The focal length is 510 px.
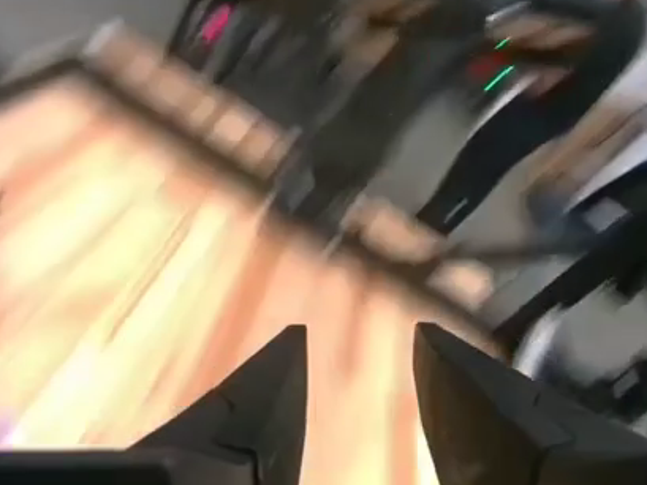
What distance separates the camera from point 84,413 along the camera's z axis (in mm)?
380

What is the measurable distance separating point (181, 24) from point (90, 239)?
7.026ft

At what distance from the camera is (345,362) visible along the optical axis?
0.57 metres

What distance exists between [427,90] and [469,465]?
8.06 inches

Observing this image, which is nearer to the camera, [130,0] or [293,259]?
[293,259]

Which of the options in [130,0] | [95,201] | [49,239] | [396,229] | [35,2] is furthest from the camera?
[130,0]

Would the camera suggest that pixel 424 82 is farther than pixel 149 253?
No

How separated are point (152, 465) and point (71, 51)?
767 millimetres

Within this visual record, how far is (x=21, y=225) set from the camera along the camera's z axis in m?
0.47

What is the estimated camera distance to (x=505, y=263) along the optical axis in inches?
27.28

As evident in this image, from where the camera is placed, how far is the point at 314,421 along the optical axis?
19.36 inches

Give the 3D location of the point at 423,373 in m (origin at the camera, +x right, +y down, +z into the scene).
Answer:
(0.019, 0.025, 0.098)

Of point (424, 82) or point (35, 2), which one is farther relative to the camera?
point (35, 2)

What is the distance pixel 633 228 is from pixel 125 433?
1.952 ft

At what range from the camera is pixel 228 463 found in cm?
4.6

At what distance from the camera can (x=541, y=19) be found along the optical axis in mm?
230

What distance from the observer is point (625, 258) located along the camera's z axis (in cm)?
62.8

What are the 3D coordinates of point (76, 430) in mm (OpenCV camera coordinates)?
(-180, 137, 368)

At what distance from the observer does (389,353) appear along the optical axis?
627 mm

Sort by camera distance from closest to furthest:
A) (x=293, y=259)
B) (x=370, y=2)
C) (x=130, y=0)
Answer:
1. (x=370, y=2)
2. (x=293, y=259)
3. (x=130, y=0)

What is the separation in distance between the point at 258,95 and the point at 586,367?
201.1 cm

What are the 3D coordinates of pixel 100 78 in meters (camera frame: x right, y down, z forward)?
(-0.295, -0.217, 0.676)

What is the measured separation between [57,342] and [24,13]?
2370 millimetres
